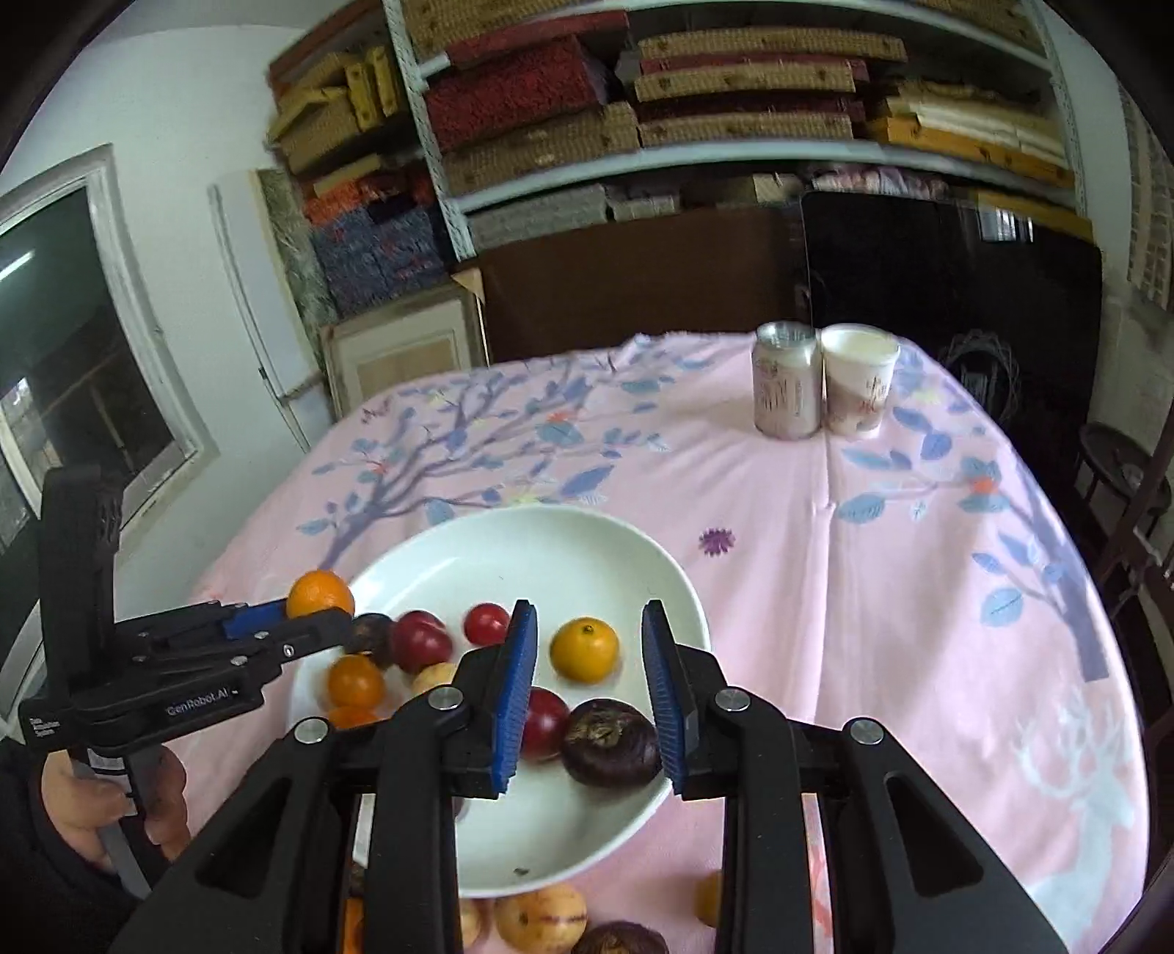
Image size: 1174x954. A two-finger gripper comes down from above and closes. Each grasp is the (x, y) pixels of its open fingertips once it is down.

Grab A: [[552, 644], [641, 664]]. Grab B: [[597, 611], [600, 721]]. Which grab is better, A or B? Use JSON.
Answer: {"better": "A", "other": "blocked"}

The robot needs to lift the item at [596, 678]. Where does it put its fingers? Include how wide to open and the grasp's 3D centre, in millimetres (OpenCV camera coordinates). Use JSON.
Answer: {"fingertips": [[525, 658], [661, 666]], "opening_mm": 77, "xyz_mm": [0, 88, 232]}

